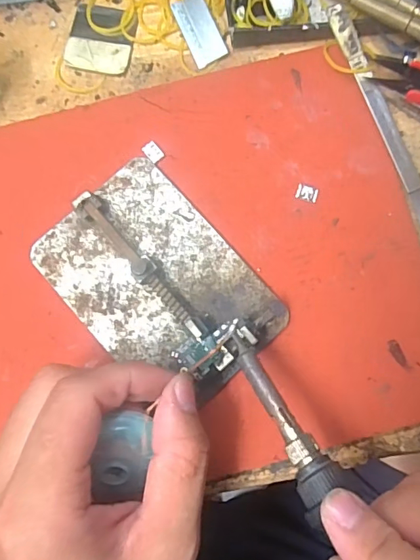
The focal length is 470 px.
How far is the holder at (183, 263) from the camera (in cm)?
23.0
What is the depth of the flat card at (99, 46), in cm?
25.9
